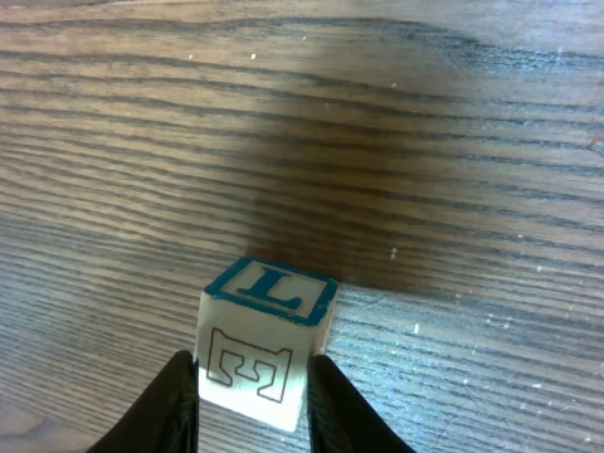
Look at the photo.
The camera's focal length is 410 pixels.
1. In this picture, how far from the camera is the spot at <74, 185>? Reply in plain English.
It's roughly 0.138 metres from the lens.
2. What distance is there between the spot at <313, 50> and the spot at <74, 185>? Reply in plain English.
Approximately 0.094 metres.
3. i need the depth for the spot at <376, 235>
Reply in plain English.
0.116 metres.
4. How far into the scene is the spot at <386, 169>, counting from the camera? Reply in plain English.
It's 0.111 metres away.
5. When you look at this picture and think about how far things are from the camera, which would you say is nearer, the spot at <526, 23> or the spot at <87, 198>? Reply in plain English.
The spot at <526, 23> is nearer the lens.
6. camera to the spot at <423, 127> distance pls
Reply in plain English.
About 0.107 metres.
